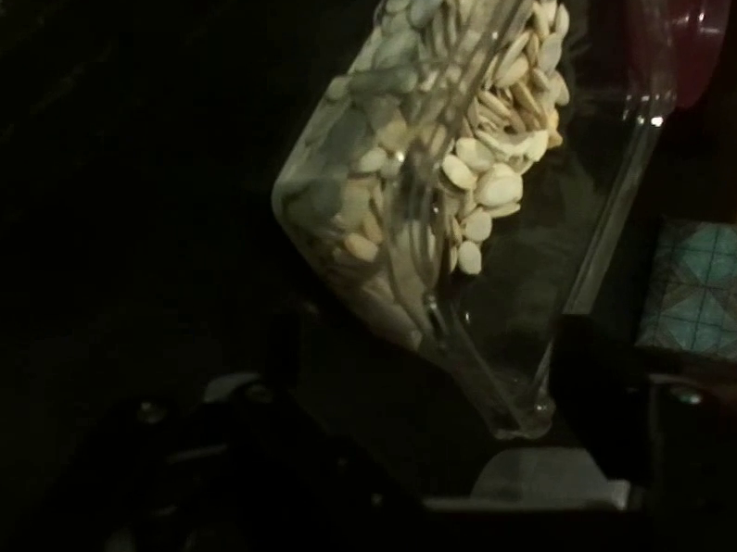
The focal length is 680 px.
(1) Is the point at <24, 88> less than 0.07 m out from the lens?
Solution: Nope.
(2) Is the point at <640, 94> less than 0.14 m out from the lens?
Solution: Nope.
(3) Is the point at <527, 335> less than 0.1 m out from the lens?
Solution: Nope.
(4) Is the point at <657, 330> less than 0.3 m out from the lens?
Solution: Nope.
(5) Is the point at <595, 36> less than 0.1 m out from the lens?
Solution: Nope.
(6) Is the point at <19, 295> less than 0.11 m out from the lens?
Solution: Nope.
